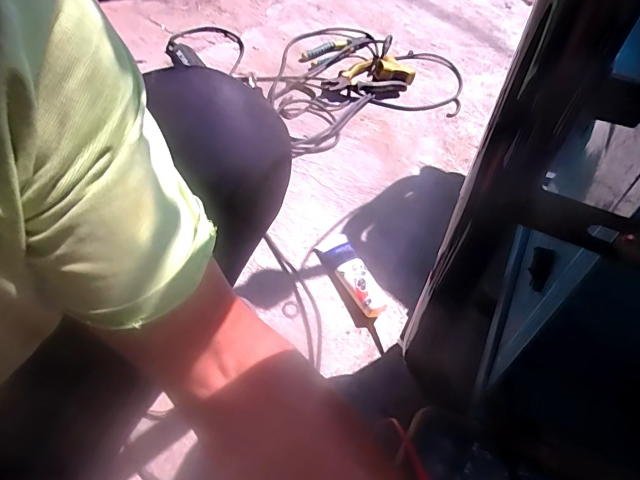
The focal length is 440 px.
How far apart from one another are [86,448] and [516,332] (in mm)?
539

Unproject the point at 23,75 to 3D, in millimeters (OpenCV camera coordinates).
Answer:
(-116, -65, 173)

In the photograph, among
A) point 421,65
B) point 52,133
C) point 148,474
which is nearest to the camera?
point 52,133

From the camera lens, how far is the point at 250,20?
114.2cm

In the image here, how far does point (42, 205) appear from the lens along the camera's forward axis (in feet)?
0.687

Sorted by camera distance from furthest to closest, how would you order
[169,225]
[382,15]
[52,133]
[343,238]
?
[382,15], [343,238], [169,225], [52,133]

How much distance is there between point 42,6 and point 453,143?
90.7cm

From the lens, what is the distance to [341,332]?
28.09 inches

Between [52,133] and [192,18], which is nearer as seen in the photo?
[52,133]

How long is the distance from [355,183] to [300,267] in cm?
22.3

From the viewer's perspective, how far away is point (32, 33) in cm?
17.7

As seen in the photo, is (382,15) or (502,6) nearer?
(382,15)

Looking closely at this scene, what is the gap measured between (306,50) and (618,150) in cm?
90.6

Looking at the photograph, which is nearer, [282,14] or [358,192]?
[358,192]

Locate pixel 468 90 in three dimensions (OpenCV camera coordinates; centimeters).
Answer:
(36.8, -37.2, 109.5)

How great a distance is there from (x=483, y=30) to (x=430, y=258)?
0.788 meters

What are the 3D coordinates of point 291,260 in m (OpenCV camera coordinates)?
(-0.048, 0.035, 0.763)

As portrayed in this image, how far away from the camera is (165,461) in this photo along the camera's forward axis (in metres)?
0.569

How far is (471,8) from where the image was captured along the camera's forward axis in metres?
1.290

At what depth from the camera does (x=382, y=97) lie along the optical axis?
1021 millimetres

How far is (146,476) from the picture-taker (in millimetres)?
557

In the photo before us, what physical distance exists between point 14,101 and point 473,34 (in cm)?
128.0

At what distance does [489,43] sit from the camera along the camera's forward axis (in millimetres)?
1201
